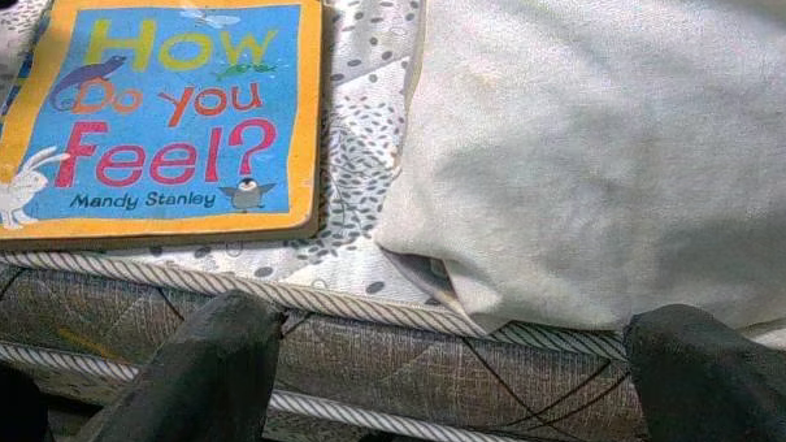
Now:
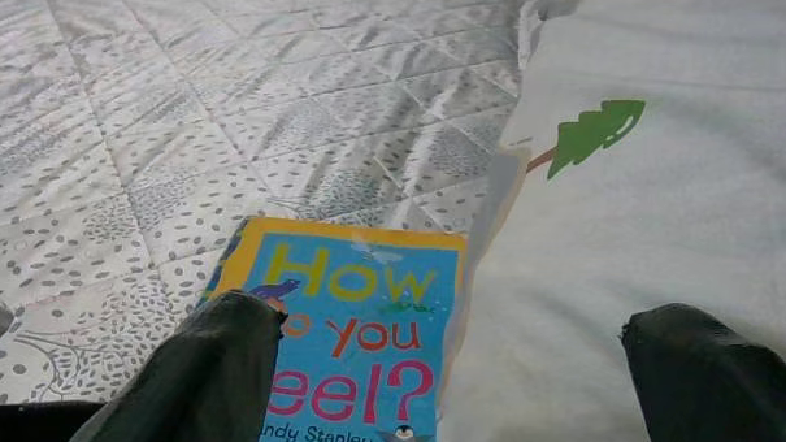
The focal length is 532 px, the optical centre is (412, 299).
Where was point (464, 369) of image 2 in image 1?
[422, 102]
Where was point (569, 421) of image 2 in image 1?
[526, 128]
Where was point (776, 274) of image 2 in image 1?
out of view
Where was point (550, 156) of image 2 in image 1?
out of view
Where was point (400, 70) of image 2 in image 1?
out of view
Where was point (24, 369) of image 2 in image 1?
out of view
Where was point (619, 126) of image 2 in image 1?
out of view
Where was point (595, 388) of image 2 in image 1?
[553, 86]
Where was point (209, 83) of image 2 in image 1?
out of view
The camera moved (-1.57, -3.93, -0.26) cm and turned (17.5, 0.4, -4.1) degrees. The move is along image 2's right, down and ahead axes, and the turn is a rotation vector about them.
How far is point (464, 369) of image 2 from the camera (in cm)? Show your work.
Match in image 1: (422, 102)
Lens distortion: small
Corrected for the turn = (422, 102) rotated by (-17.5, -0.4, 4.1) degrees = (425, 274)
Shift in y = 274 - 369 = -95 px
Pixels from centre = 274 - 299 = -25 px
Depth = (focal length × move down - pixels from centre × move ahead) / shift = (532 × (-3.93) - (-25) × (-0.26)) / (-95) = (-2090.76 - 6.5) / (-95) = -2097.26 / (-95) = 22.1 cm
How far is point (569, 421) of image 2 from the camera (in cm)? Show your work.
Match in image 1: (526, 128)
Lens distortion: small
Corrected for the turn = (526, 128) rotated by (-17.5, -0.4, 4.1) degrees = (523, 304)
Shift in y = 304 - 421 = -117 px
Pixels from centre = 304 - 299 = 5 px
Depth = (focal length × move down - pixels from centre × move ahead) / shift = (532 × (-3.93) - 5 × (-0.26)) / (-117) = (-2090.76 - (-1.3)) / (-117) = -2089.46 / (-117) = 17.9 cm
